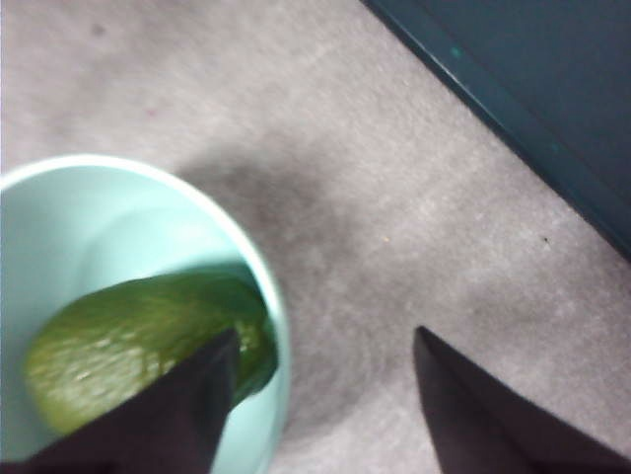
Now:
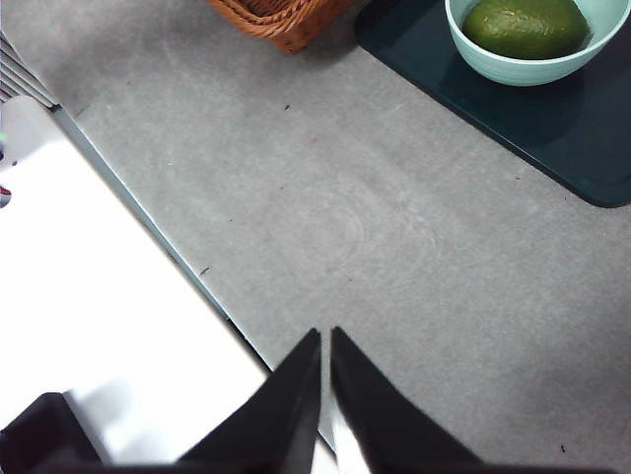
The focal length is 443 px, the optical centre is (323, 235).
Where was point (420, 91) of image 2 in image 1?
[368, 14]
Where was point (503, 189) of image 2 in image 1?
[512, 260]
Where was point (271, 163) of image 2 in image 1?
hidden
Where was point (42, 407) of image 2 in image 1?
out of view
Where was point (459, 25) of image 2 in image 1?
out of view
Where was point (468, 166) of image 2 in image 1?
[450, 203]
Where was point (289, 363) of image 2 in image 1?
on the gripper
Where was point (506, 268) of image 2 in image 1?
hidden
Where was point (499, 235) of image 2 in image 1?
[493, 356]
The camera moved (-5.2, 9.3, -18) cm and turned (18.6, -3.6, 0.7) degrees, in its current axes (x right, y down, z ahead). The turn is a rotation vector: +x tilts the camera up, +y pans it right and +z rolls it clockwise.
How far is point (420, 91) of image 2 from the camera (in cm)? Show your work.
In image 1: (368, 14)
Lens distortion: small
With the camera's turn undone = (368, 14) rotated by (-18.6, 3.6, -0.7) degrees = (389, 172)
Disparity in y = 172 - 91 = 81 px
Pixels from centre = 172 - 235 = -63 px
Depth = (focal length * move down - pixels from centre * move ahead) / disparity = (443 * 9.3 - (-63) * (-18)) / 81 = (4119.9 - 1134) / 81 = 2985.9 / 81 = 36.9 cm
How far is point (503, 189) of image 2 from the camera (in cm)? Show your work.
In image 1: (512, 260)
Lens distortion: small
With the camera's turn undone = (512, 260) rotated by (-18.6, 3.6, -0.7) degrees = (563, 413)
Disparity in y = 413 - 189 = 224 px
Pixels from centre = 413 - 235 = 178 px
Depth = (focal length * move down - pixels from centre * move ahead) / disparity = (443 * 9.3 - 178 * (-18)) / 224 = (4119.9 - (-3204)) / 224 = 7323.9 / 224 = 32.7 cm
